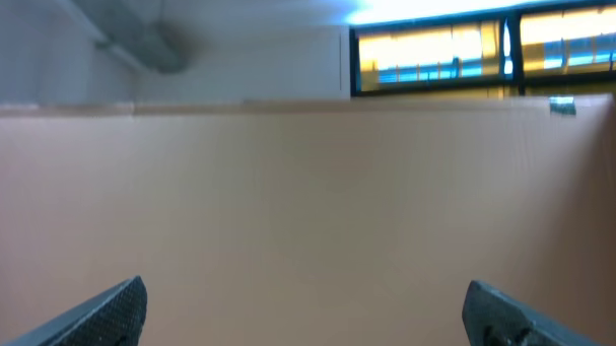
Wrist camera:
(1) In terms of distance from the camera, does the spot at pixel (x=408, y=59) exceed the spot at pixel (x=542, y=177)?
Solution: yes
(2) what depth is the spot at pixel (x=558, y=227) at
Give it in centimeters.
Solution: 62 cm or so.
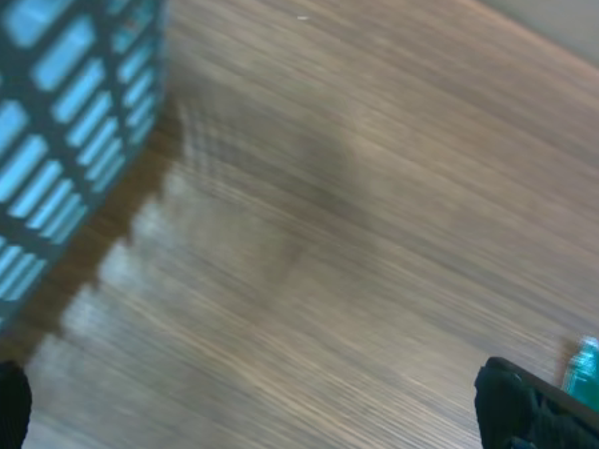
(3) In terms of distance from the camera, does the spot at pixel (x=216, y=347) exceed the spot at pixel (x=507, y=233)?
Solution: no
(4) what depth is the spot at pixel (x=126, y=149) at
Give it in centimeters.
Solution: 25 cm or so.
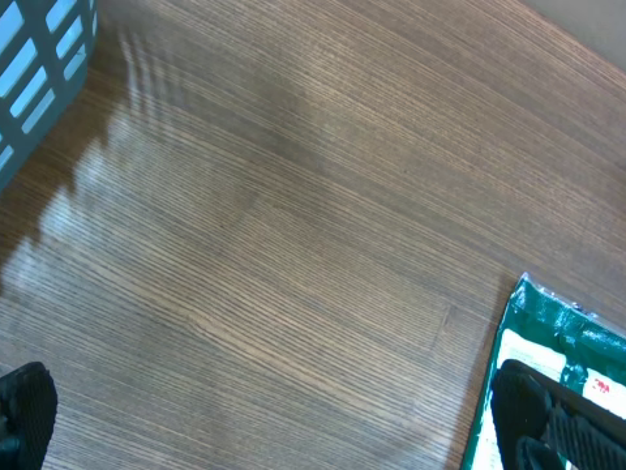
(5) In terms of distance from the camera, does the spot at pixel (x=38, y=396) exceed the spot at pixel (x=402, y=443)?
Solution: no
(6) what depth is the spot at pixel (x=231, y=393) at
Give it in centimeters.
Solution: 26 cm or so.
